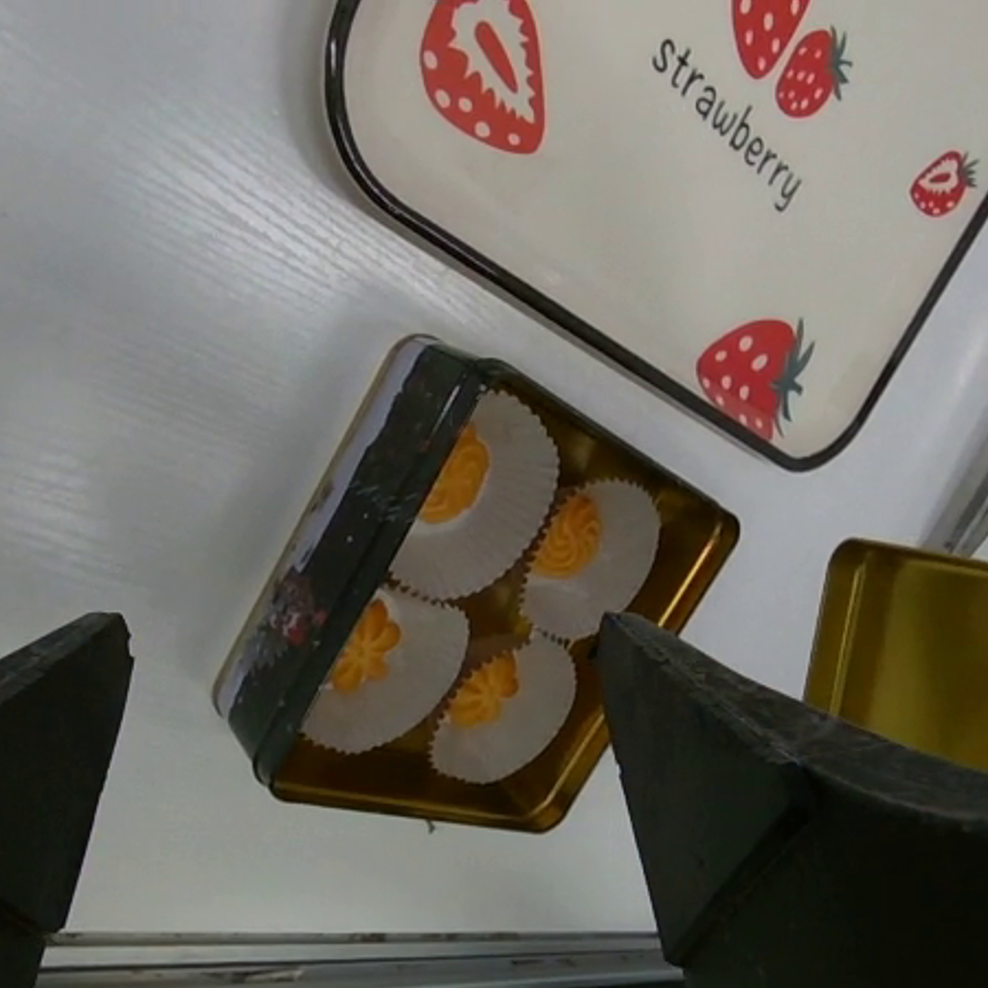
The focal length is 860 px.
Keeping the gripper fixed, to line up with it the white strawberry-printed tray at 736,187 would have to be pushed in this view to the left.
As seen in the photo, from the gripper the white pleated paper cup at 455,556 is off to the right.
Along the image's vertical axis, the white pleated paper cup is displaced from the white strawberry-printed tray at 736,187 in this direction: down.
